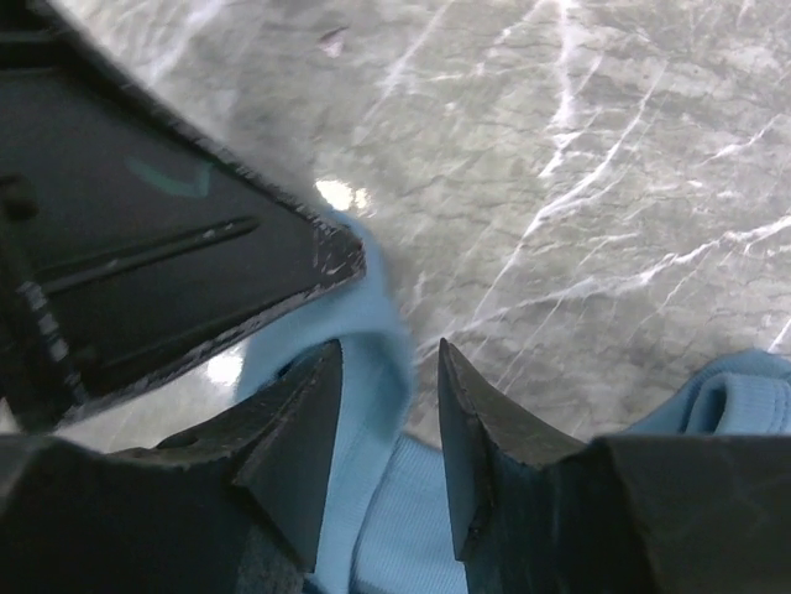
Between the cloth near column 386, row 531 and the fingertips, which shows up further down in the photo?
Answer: the cloth near column 386, row 531
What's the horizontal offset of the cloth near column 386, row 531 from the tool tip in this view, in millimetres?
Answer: 2 mm left
